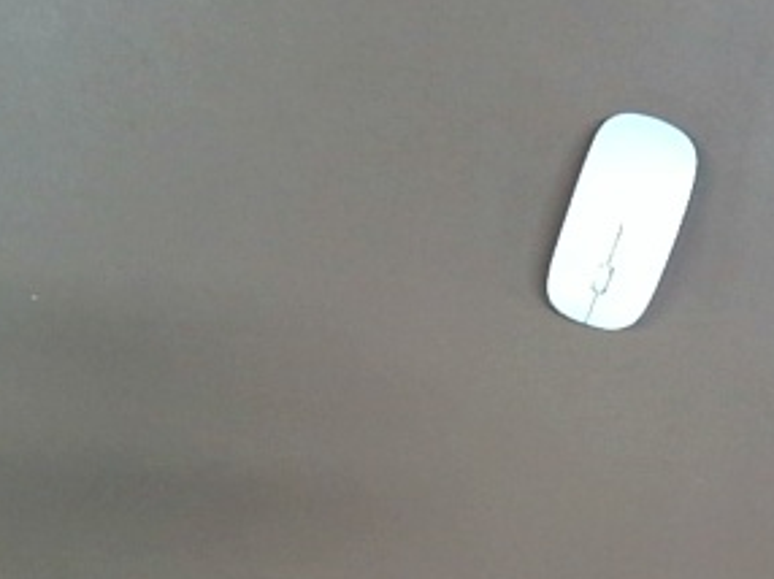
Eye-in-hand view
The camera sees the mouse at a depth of five hundred forty-three millimetres.
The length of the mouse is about one hundred thirteen millimetres.
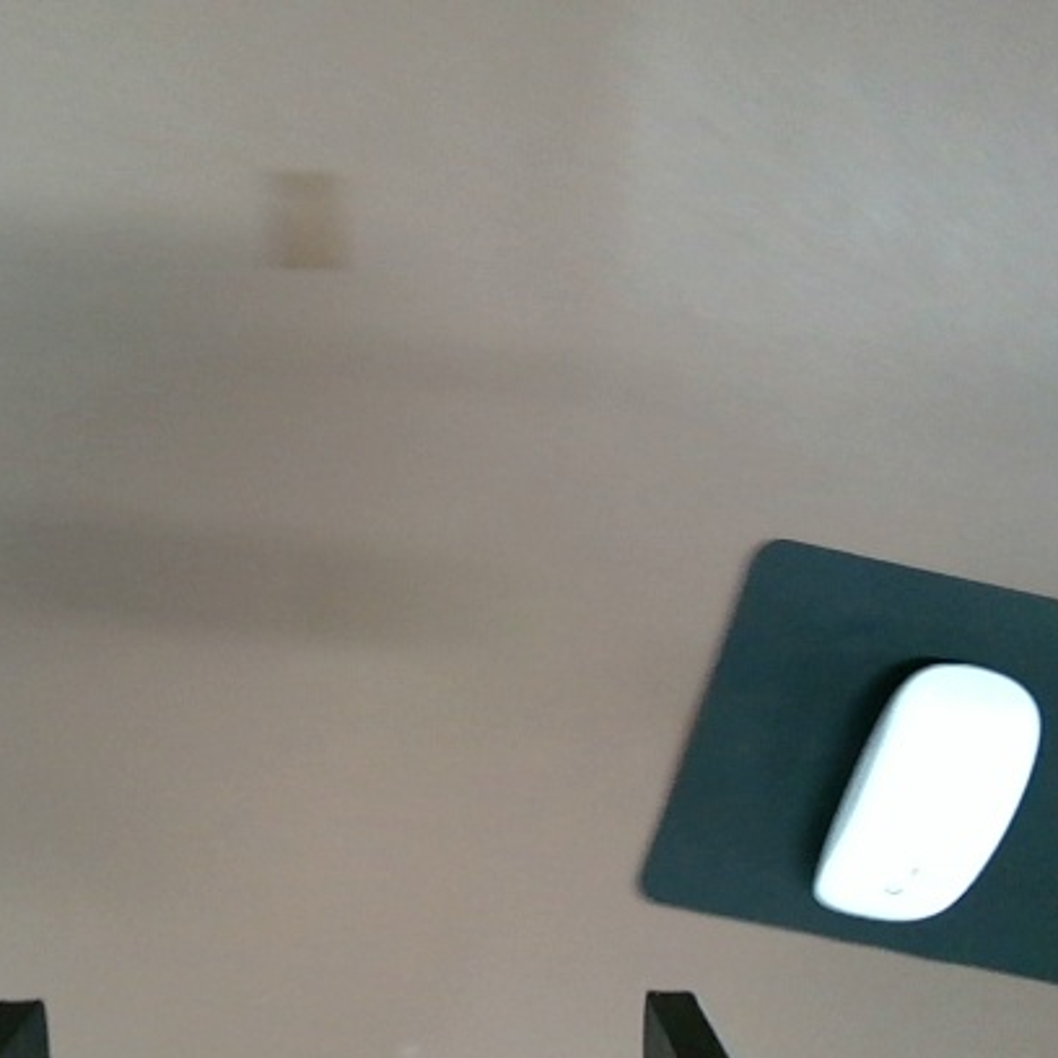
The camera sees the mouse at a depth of three hundred sixty-five millimetres.
